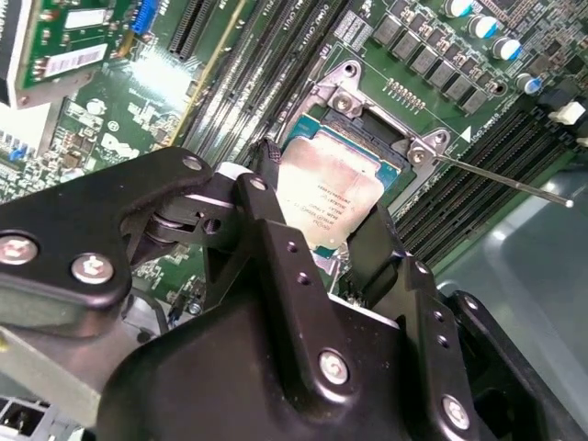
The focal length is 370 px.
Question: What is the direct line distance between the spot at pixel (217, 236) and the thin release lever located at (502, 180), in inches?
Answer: ~4.3 in

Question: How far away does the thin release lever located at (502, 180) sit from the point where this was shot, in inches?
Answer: Around 5.5 in.

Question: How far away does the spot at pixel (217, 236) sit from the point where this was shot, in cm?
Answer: Roughly 11.1 cm from the viewpoint.

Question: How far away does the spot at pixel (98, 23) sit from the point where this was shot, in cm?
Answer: It's roughly 12.3 cm from the lens.

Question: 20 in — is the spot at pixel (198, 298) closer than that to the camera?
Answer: yep

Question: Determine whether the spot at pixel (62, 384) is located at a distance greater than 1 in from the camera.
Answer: yep

